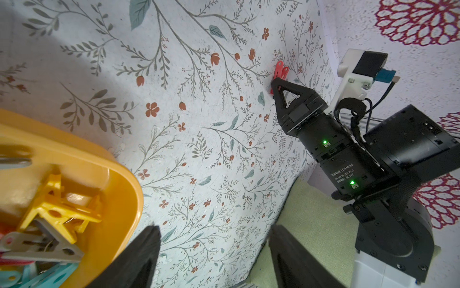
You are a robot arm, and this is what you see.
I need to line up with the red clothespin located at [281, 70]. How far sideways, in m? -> Relative to the jaws, the side-to-side position of the red clothespin located at [281, 70] is 0.126 metres to the right.
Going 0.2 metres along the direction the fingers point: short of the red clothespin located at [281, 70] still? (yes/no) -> Yes.
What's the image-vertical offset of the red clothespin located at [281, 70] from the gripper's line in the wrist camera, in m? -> In the eye-in-hand camera, the up/down gap between the gripper's aim and the red clothespin located at [281, 70] is 0.064 metres up.
